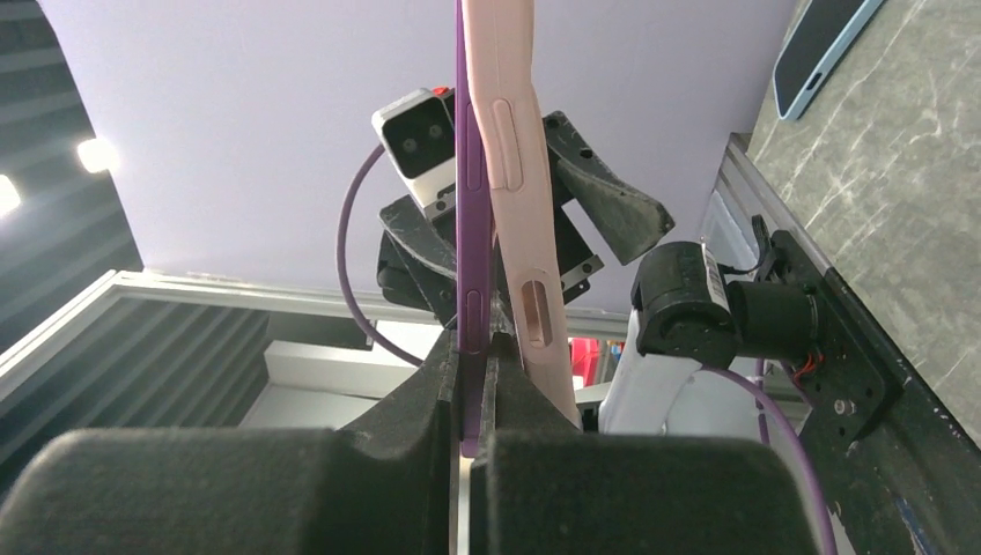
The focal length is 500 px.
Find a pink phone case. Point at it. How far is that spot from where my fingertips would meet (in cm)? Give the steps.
Where the fingertips would meet: at (480, 338), depth ≈ 14.9 cm
Pink phone case: at (499, 22), depth ≈ 9.2 cm
Forward = object depth − fingertip depth = 9.2 − 14.9 = -5.7 cm
Right of the fingertips ≈ 0.6 cm
Down from the fingertips ≈ -6.5 cm
Straight-line distance = √(forward² + right² + down²) = √((-5.7)² + 0.6² + (-6.5)²) = 8.7 cm
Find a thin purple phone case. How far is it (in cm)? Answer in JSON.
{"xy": [474, 219], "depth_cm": 10.8}
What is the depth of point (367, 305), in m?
0.794
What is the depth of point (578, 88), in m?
0.598
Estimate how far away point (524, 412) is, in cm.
8.4
